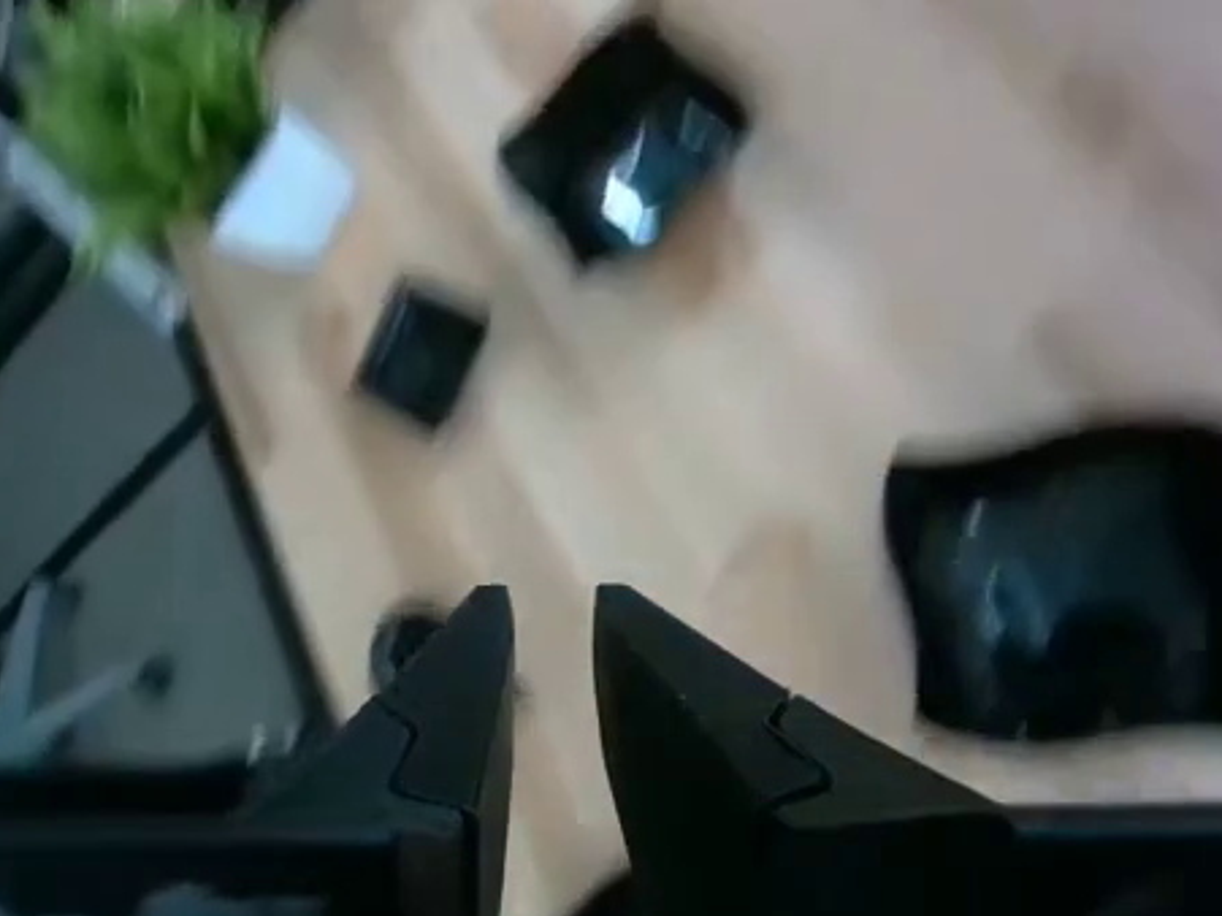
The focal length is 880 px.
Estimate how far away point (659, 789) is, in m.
0.082
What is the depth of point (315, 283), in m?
0.474
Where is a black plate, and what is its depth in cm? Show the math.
Position in the image: (1101, 621)
Edges: (1090, 430), (1098, 731)
Span in pixels = √((1098 - 1090)² + (731 - 430)²) = 301 px
Actual span ≈ 8.2 cm
Distance = focal length · actual span / span in pixels = 880 · 8.2 / 301 = 24.0 cm
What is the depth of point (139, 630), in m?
1.810
